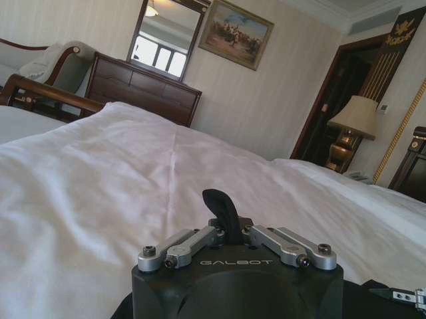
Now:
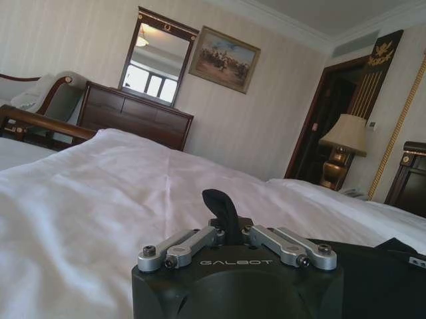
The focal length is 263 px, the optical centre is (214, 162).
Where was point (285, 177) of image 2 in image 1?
[290, 157]
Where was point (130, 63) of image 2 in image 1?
[139, 34]
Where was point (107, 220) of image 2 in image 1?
[114, 190]
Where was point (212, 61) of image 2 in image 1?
[223, 35]
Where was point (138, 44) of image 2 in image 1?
[147, 14]
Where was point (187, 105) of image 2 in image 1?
[196, 80]
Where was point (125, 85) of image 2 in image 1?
[133, 57]
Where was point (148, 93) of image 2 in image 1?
[156, 66]
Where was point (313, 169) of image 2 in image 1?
[320, 151]
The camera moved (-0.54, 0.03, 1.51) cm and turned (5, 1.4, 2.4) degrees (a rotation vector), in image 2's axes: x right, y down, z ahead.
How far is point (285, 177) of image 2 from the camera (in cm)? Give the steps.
In image 1: (290, 157)
Lens distortion: small
Without the rotation = (290, 157) rotated by (-5, -1.4, -2.4) degrees = (283, 177)
Disparity in x = 283 - 285 = -2 px, too small to triangulate
Depth ≈ 375.6 cm
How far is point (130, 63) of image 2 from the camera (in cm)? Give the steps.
In image 1: (139, 34)
Lens distortion: small
Without the rotation = (139, 34) rotated by (-5, -1.4, -2.4) degrees = (130, 64)
Disparity in y = 64 - 63 = 1 px, too small to triangulate
Depth ≈ 314.0 cm
